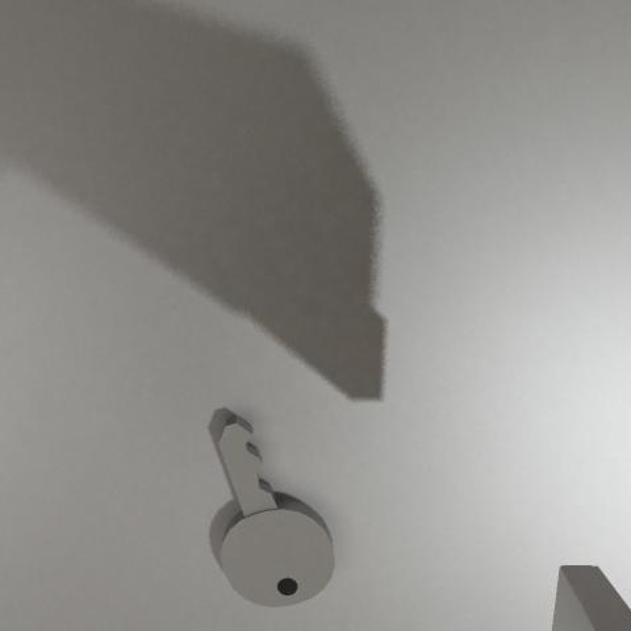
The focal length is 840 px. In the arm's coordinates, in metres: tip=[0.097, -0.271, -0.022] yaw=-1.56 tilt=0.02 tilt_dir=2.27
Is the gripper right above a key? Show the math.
Key: at (270, 533)
Where the gripper would land: (275, 466)
Error right in the image: about -0.001 m
Error up in the image: about -0.013 m
Image right, in the arm's axes = (cos(yaw), sin(yaw)) = (cos(-1.56), sin(-1.56)) = (0.011, -1.000)
Image up, in the arm's axes = (-sin(yaw), cos(yaw)) = (1.000, 0.011)
Move = error right * image right + error up * image up = -0.001 * (0.011, -1.000) + (-0.013) * (1.000, 0.011) = (-0.013, 0.001) m
New position = tip + move = (0.097, -0.271) + (-0.013, 0.001) = (0.084, -0.270) m
Length of the move = sqrt((-0.013)^2 + 0.001^2) = 0.013 m
Lined up (within 0.02 m)? 0.013 < 0.02, so yes
